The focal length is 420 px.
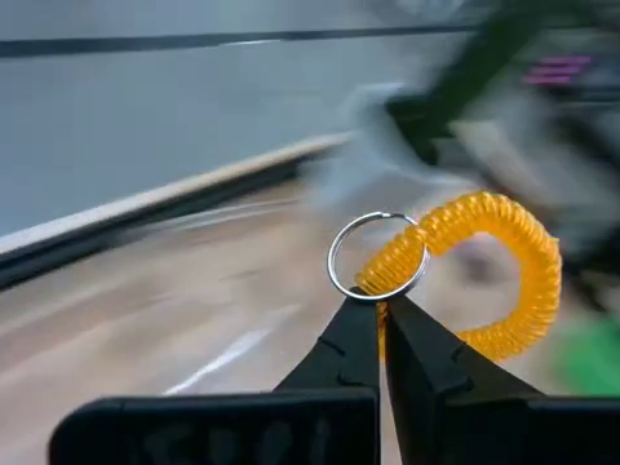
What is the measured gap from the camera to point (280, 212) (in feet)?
1.640

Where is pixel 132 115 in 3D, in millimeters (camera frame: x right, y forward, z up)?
(-686, 1687, 454)

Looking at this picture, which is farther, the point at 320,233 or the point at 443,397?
the point at 320,233

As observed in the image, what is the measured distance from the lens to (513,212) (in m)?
0.103

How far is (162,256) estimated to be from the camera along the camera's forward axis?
0.397 meters

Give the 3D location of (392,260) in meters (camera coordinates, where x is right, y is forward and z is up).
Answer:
(0.020, 0.098, -0.007)

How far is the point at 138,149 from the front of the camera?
161.7 cm

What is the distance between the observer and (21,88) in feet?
4.997

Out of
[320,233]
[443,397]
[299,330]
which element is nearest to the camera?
[443,397]

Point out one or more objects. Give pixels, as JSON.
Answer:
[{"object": "orange spring keychain", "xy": [496, 270]}, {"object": "metal ring", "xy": [373, 252]}]

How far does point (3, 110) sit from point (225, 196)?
1.386m

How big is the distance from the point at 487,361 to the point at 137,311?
1.122 feet

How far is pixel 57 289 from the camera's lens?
33.9 cm

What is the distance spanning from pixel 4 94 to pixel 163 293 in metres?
1.506

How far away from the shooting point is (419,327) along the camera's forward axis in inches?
3.21

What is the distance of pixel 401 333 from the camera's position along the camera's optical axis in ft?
0.265

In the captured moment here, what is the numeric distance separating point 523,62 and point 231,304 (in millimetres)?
342

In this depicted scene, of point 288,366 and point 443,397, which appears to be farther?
point 288,366
